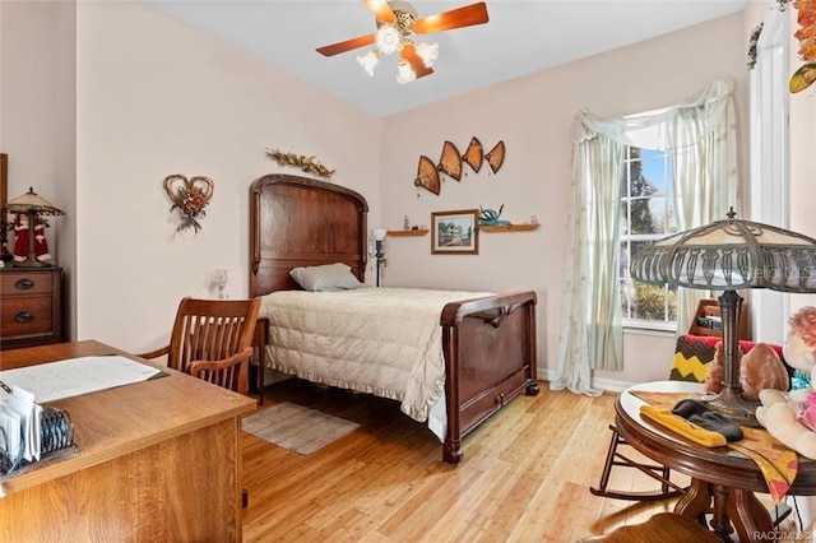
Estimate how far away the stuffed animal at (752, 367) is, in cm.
111.7
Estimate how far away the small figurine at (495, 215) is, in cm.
403.9
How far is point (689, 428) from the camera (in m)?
1.00
